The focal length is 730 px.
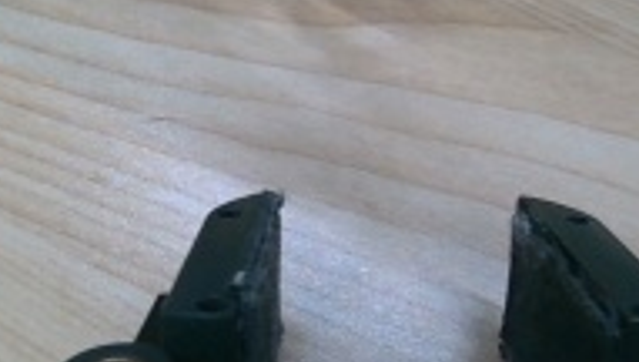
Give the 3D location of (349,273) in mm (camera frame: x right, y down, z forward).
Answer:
(5, 15, 115)

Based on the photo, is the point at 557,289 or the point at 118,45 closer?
the point at 557,289

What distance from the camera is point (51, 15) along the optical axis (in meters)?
0.151

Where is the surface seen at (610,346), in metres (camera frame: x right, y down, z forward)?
(0.028, 0.016, 0.068)

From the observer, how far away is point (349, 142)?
13.0cm

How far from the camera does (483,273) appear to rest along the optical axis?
0.115 meters

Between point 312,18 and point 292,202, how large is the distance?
44 mm

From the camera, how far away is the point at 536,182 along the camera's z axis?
0.124m

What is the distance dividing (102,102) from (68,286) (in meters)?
0.038

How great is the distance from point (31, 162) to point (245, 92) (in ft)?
0.132

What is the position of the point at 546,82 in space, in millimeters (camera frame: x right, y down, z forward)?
(43, -18, 137)

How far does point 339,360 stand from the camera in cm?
10.7

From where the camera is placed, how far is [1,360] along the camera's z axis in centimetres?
10.9

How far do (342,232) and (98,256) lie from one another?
0.040 m

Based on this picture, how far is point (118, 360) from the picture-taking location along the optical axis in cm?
7.0

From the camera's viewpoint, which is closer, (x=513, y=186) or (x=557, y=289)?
(x=557, y=289)

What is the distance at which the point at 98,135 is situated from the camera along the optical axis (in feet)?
0.436

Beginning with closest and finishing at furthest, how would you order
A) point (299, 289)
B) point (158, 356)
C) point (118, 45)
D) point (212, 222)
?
point (158, 356)
point (212, 222)
point (299, 289)
point (118, 45)

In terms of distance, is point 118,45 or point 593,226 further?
point 118,45

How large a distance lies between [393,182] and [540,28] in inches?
1.90

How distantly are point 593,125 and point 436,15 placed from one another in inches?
1.53

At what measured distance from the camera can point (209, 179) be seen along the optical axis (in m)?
0.127

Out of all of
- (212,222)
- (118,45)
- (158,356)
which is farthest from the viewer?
(118,45)
